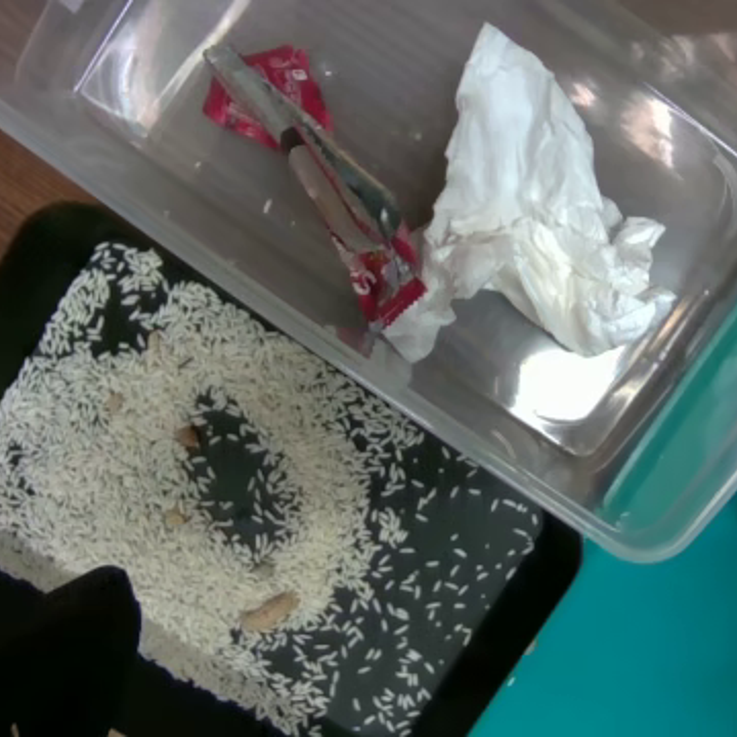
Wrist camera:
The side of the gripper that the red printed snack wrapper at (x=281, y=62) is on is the left.
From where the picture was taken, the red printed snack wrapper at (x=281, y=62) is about 0.282 meters away.
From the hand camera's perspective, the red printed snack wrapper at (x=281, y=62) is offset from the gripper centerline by 0.066 meters up.
